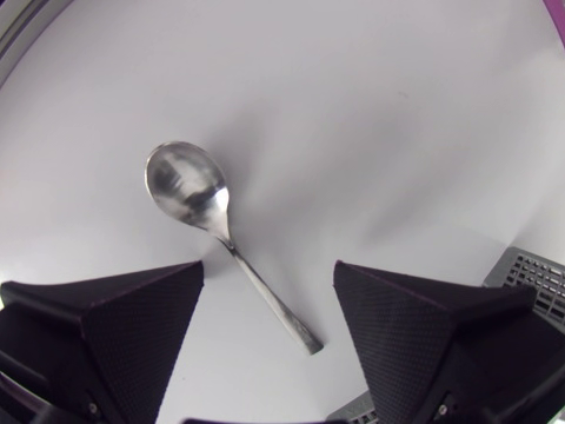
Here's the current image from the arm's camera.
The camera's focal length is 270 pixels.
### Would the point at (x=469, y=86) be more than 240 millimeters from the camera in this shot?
No.

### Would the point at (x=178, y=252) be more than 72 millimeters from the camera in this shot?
Yes.

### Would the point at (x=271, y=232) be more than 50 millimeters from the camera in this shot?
Yes.

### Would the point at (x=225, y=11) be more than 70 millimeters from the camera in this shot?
Yes.

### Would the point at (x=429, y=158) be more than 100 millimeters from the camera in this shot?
Yes.

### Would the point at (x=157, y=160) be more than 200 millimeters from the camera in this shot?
No.

